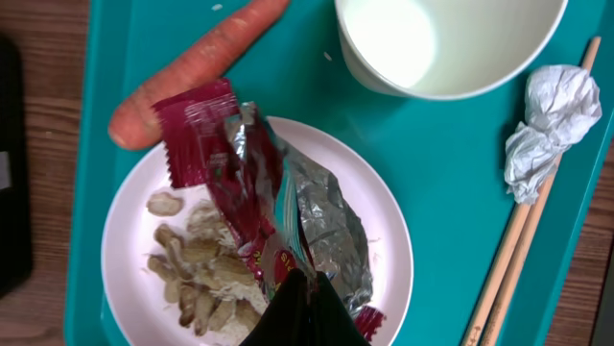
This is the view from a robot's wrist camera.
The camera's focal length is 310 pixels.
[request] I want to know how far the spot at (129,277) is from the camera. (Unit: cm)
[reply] 19.5 centimeters
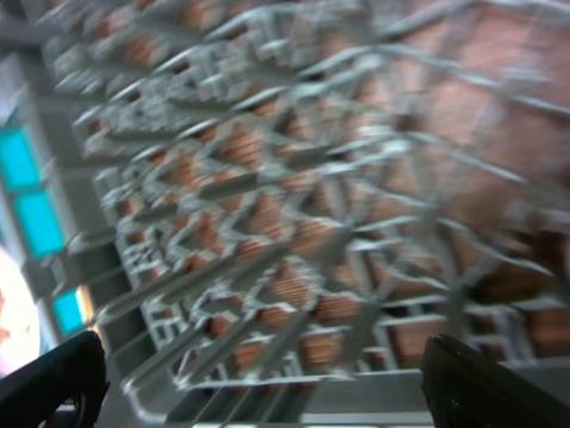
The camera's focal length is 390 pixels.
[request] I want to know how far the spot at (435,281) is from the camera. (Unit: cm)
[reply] 24.1 centimeters
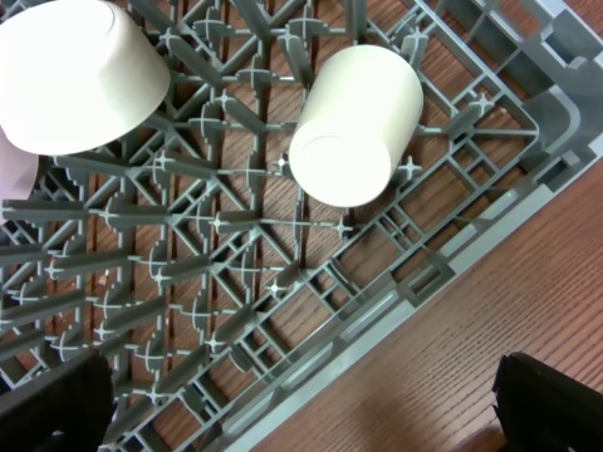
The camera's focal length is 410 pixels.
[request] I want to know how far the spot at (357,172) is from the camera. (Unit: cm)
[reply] 21.8 centimeters
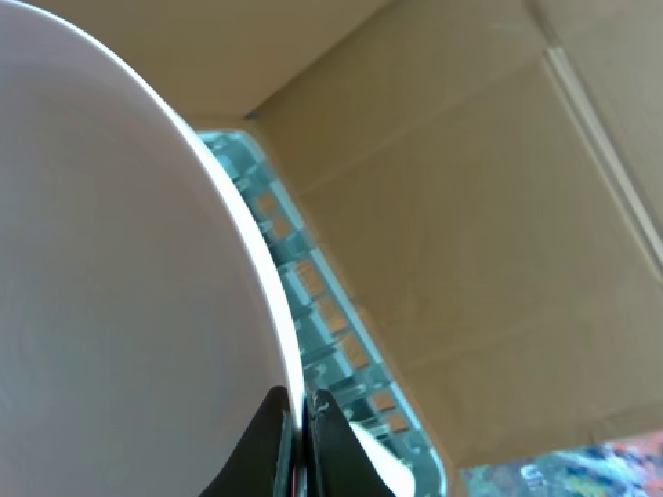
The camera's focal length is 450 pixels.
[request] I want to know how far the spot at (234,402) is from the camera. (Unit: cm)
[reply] 11.0 centimeters
